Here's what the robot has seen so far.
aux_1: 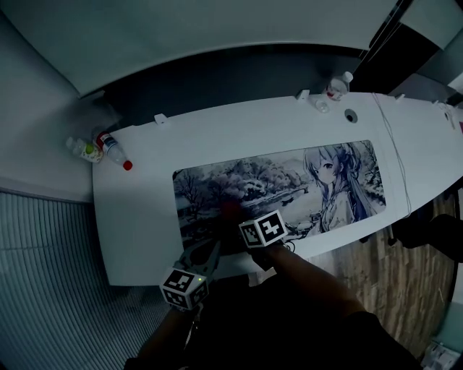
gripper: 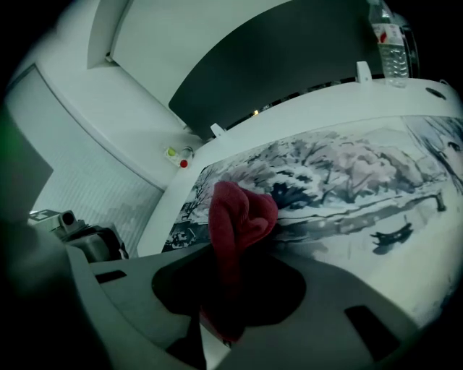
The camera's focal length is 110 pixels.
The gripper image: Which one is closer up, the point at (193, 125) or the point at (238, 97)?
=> The point at (238, 97).
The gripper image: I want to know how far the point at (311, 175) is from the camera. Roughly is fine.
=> 0.11m.
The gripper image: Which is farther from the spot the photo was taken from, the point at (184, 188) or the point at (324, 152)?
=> The point at (184, 188).
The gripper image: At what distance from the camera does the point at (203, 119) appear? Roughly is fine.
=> 0.40m.
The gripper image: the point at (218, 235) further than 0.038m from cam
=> Yes.
